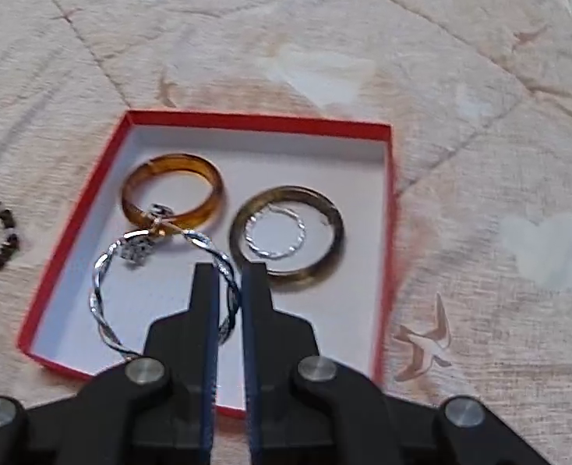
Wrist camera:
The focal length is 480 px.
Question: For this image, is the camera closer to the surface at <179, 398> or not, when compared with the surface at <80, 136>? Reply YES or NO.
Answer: YES

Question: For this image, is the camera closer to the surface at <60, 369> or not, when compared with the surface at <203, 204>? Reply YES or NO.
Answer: YES

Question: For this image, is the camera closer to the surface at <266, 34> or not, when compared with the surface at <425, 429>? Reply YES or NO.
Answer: NO

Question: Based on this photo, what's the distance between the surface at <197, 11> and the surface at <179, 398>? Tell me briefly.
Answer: Measured point to point, the surface at <197, 11> and the surface at <179, 398> are 48.9 cm apart.

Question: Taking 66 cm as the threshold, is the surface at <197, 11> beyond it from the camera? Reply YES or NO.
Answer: NO

